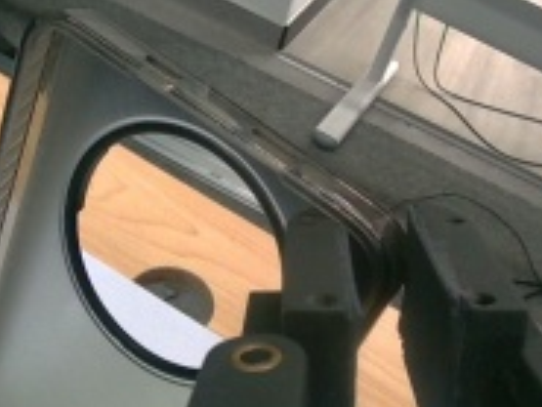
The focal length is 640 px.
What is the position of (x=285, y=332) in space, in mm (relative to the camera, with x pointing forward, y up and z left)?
(76, -16, -2)

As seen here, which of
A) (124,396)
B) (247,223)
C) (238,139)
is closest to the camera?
(238,139)

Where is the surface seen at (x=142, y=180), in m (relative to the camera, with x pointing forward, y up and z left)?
(0.429, 0.015, 0.084)

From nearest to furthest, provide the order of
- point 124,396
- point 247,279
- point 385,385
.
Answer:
point 124,396 → point 385,385 → point 247,279

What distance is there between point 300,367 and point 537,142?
192.0 cm

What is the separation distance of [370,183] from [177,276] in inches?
44.81

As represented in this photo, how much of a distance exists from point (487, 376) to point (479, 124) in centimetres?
182.9

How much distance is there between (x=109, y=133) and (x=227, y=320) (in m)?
0.271

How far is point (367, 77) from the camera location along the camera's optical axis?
1723mm

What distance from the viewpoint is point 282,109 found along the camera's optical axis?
63.03 inches

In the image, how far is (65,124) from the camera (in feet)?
0.358

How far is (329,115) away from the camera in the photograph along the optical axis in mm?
1580

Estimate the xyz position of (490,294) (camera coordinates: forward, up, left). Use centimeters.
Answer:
(7.5, -1.1, -2.7)

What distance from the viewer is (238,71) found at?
1.665m

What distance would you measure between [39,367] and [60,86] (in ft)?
0.231

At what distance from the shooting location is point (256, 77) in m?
1.673

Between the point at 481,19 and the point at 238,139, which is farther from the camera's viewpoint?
the point at 481,19

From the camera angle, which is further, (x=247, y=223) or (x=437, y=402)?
(x=247, y=223)

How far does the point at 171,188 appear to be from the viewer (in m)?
0.429

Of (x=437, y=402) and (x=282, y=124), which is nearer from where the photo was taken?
(x=437, y=402)

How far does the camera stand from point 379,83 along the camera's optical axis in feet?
5.629

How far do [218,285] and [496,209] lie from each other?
51.09 inches

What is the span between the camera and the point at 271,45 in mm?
1786
